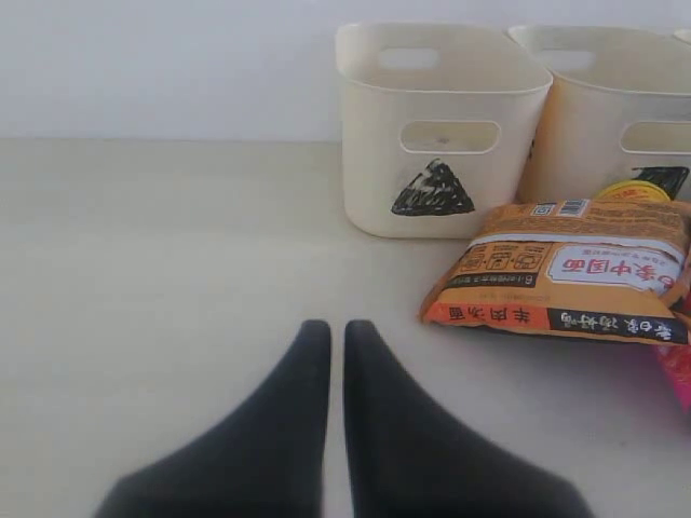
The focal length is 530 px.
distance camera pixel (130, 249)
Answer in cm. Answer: about 45.4 cm
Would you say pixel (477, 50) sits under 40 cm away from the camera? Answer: nope
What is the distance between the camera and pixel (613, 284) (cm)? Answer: about 31.3 cm
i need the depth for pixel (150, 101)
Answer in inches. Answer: about 24.6 in
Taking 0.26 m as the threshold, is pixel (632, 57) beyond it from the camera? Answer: yep
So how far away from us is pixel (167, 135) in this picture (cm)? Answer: about 65.0 cm
